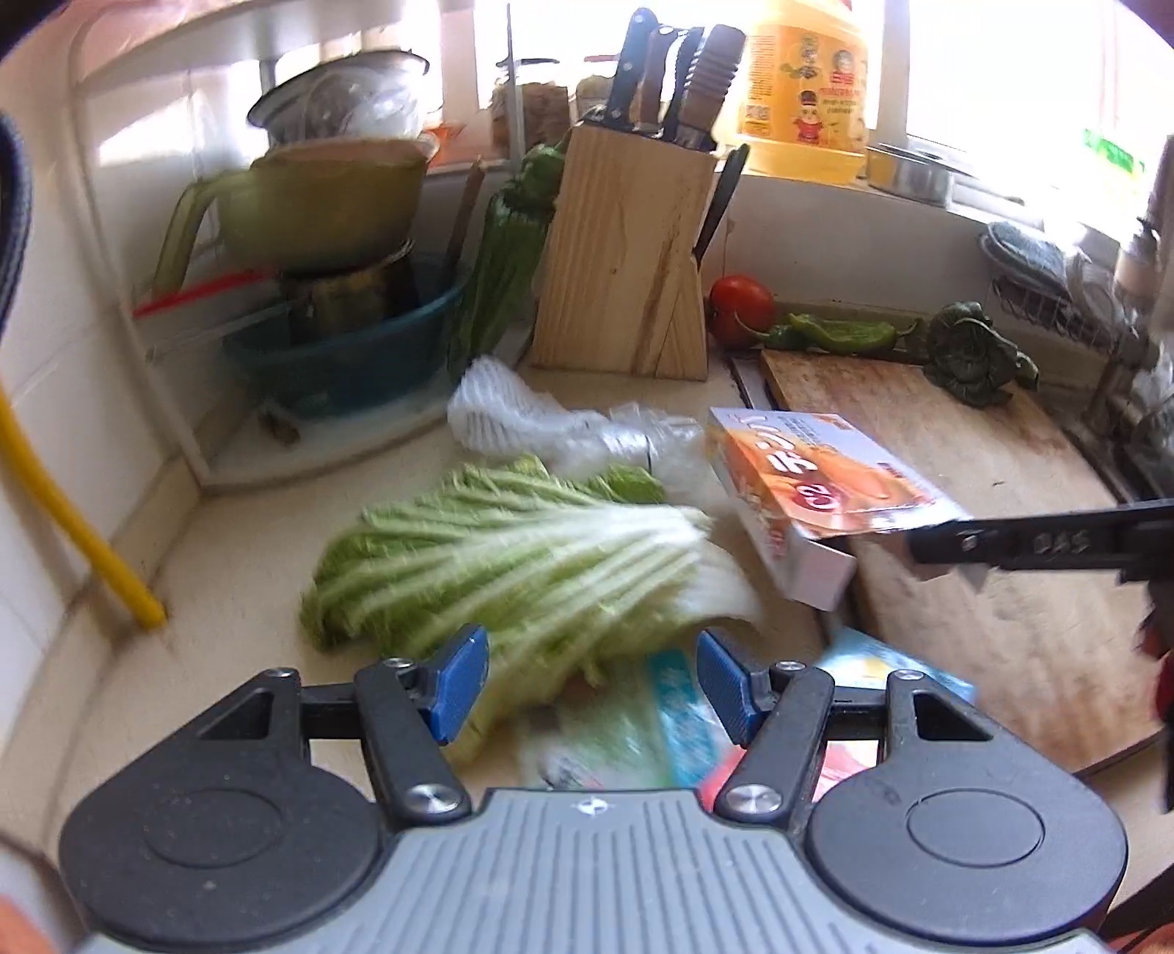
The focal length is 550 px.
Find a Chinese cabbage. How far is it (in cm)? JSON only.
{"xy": [513, 558], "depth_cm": 23.6}
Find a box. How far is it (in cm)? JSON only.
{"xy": [813, 492], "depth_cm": 22.5}
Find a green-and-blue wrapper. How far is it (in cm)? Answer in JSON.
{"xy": [632, 735], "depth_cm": 22.2}
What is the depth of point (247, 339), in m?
0.36
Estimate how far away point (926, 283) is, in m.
0.47
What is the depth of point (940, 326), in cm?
40.3
